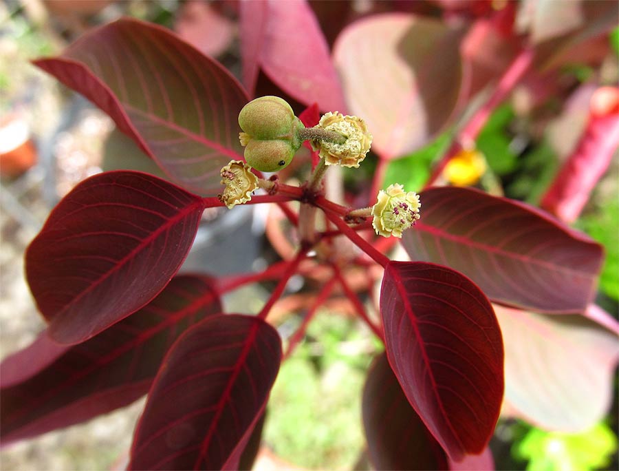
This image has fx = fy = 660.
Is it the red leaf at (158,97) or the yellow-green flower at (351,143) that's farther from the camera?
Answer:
The red leaf
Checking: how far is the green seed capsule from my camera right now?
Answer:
74mm
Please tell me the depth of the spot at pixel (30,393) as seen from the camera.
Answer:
104mm
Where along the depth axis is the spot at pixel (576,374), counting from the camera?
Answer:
132mm
